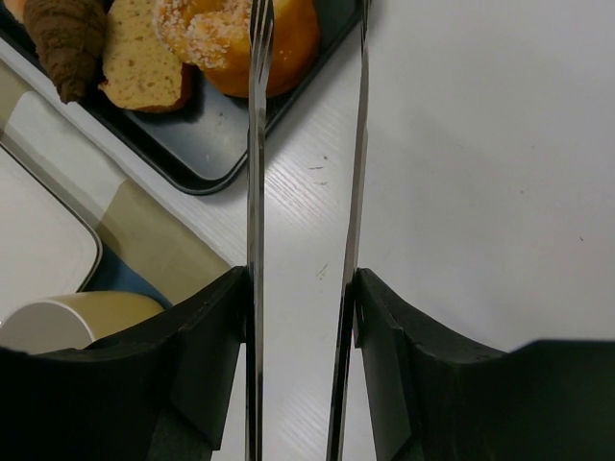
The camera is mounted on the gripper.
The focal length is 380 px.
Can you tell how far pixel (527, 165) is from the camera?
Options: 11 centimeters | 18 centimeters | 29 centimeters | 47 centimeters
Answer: 29 centimeters
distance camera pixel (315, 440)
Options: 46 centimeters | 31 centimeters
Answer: 31 centimeters
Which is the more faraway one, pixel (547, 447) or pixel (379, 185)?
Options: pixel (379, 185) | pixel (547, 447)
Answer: pixel (379, 185)
